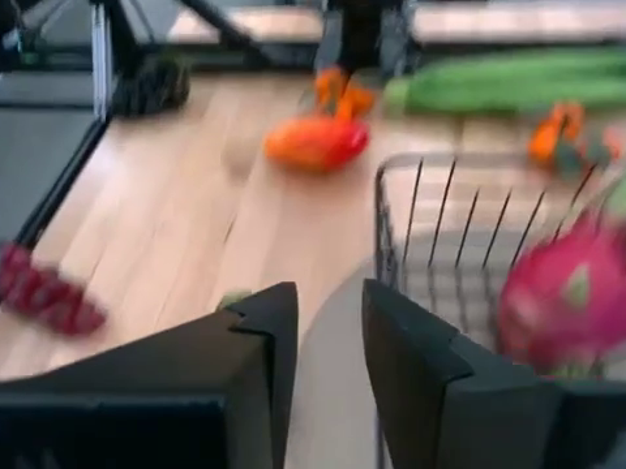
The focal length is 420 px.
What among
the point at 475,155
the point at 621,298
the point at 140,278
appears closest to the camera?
the point at 621,298

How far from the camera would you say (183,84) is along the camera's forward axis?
0.60m

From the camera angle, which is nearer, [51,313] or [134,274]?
[51,313]

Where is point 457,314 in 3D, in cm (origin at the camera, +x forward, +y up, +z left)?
(40.7, -7.5, -13.4)

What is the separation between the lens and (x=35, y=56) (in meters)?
0.73

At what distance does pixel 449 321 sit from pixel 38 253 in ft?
1.51

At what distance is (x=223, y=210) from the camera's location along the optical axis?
0.50m

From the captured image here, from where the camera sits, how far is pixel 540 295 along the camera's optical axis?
0.31 m

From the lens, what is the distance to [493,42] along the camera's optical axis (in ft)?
2.09

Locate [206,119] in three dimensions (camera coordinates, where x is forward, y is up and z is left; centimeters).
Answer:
(60.8, 17.0, 15.7)

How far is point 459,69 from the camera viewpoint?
53.5 centimetres

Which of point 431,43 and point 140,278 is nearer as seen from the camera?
point 140,278

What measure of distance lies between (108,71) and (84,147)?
0.13m

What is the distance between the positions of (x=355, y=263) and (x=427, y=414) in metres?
0.38

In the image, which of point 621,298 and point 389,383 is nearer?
point 389,383

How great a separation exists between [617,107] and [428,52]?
250mm

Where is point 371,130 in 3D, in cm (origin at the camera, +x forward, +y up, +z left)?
(56.5, 13.8, -7.6)

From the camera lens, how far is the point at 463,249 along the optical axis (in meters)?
0.45

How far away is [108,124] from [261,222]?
1.066 ft

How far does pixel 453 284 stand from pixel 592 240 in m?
0.13

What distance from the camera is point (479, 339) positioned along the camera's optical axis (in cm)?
39.1

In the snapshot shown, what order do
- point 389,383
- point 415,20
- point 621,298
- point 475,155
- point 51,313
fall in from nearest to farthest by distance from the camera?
point 389,383
point 621,298
point 51,313
point 475,155
point 415,20

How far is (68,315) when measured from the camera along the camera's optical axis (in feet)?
1.26
